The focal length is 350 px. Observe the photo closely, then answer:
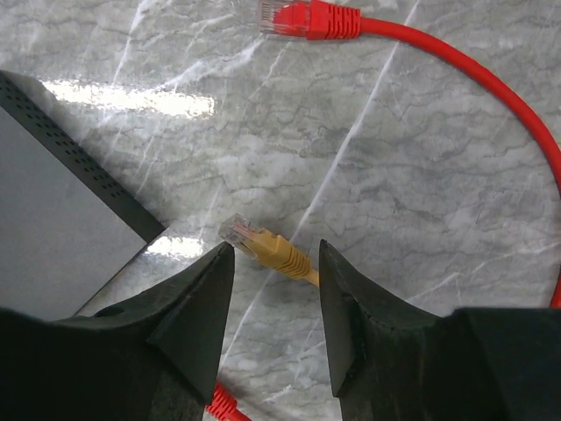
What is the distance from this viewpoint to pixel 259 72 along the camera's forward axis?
0.154 m

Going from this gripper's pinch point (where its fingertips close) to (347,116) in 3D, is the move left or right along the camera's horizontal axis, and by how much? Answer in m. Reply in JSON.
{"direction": "right", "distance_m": 0.033}

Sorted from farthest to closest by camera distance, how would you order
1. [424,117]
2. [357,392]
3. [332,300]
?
1. [424,117]
2. [332,300]
3. [357,392]

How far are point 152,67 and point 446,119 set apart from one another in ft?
0.448

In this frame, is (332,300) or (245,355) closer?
(332,300)

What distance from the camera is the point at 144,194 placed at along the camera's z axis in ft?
0.529

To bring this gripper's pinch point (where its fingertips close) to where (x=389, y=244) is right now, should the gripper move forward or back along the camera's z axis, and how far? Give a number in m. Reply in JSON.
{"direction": "forward", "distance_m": 0.022}

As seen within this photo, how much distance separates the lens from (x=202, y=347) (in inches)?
3.83

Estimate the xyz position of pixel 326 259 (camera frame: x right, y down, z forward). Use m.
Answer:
(0.014, 0.018, 0.124)

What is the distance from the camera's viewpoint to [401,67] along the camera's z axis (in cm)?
15.6

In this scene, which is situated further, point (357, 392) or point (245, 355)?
point (245, 355)

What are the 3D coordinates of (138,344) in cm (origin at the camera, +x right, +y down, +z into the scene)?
(-2.5, 2.3, 5.8)

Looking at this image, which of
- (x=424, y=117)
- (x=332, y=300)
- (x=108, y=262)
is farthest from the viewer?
(x=424, y=117)

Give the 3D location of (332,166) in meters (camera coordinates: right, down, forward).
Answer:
(0.022, -0.020, 0.163)

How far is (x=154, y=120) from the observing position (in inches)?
6.12

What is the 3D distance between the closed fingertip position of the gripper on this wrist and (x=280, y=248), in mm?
7

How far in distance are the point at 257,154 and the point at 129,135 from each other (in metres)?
0.059

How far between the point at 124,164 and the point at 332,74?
0.104 metres

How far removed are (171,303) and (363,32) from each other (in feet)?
0.451

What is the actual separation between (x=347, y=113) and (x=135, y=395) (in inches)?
5.35

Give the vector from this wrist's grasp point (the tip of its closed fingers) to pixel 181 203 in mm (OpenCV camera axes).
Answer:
(-45, -21, 14)

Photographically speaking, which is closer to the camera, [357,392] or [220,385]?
[357,392]

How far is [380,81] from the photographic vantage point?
15.7 centimetres

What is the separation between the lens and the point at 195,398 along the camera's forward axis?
0.091 m

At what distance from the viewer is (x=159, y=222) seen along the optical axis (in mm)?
163

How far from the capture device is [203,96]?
0.507 ft
